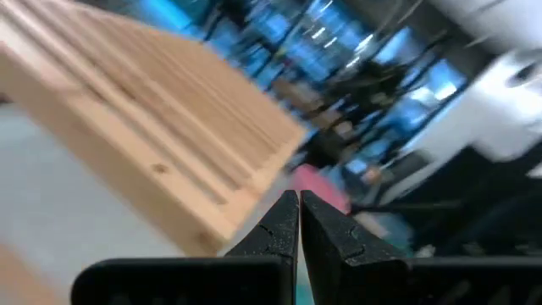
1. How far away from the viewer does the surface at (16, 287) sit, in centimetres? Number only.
21.2
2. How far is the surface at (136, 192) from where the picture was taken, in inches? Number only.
6.2
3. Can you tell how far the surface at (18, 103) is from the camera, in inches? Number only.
6.3
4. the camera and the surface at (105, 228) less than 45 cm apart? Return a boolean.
True
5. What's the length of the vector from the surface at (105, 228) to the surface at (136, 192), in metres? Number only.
0.194
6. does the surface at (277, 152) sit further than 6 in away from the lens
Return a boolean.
True
